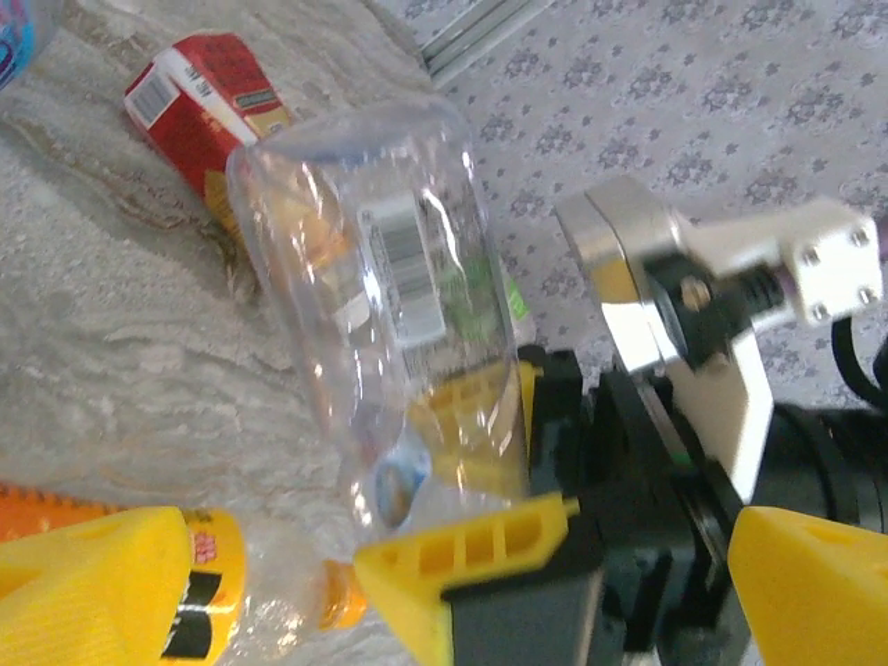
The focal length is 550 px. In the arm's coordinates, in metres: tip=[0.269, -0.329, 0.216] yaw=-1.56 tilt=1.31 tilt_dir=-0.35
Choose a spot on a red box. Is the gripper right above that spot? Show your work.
Red box: pixel (210, 90)
Going straight down, the gripper lands at: (3, 656)
Gap right in the image ≈ -0.044 m (measured parallel to the ground, though from here the point appears right of the landing spot)
Gap up in the image ≈ 0.242 m
Image right, in the arm's axes = (cos(yaw), sin(yaw)) = (cos(-1.56), sin(-1.56)) = (0.011, -1.000)
Image up, in the arm's axes = (-sin(yaw), cos(yaw)) = (1.000, 0.011)
Move = gap right × image right + gap up × image up = -0.044 × (0.011, -1.000) + 0.242 × (1.000, 0.011) = (0.242, 0.047) m
New position = tip + move = (0.269, -0.329) + (0.242, 0.047) = (0.511, -0.282) m
Distance to move = √(0.242² + 0.047²) = 0.247 m
Lined up (within 0.02 m)? 0.247 ≥ 0.02, so no
